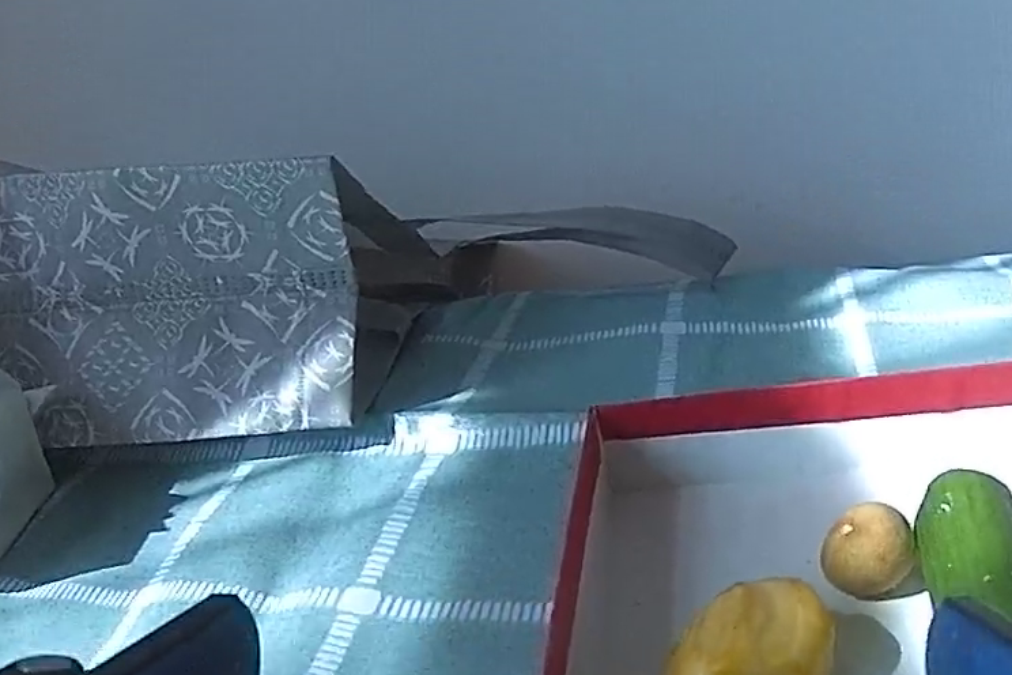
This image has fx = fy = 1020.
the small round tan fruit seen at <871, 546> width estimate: 0.028 meters
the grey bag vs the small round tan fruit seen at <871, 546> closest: The small round tan fruit
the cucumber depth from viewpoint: 0.263 meters
